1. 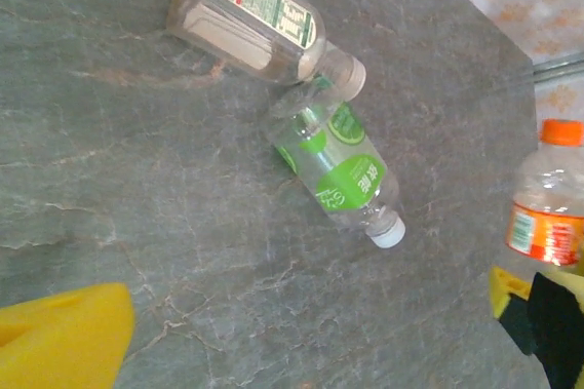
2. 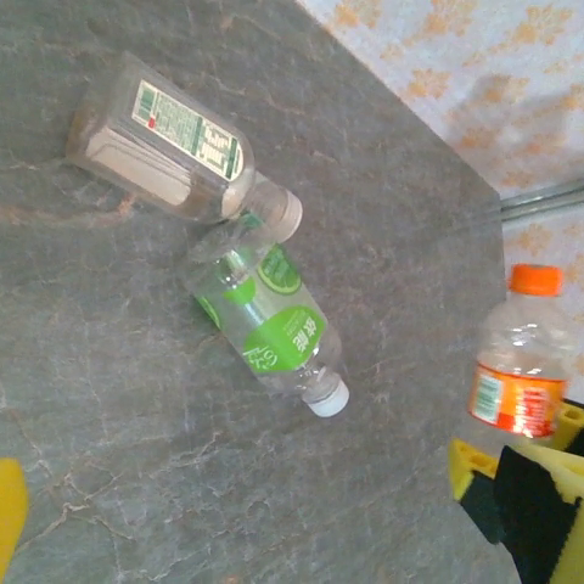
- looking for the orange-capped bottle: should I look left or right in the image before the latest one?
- right
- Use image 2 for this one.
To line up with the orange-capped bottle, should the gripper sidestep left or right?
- right
